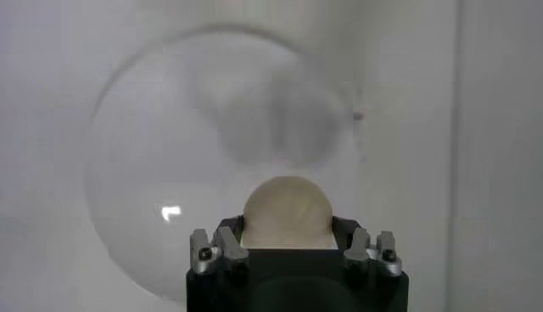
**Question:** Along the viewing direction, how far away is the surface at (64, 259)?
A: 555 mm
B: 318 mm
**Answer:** B

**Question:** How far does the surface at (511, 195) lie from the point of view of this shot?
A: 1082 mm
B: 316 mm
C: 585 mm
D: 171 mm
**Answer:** B

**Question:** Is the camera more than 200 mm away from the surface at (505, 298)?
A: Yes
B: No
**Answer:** A

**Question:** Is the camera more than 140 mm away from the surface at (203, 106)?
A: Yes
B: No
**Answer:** A

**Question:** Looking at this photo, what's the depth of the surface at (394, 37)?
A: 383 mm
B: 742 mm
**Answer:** A

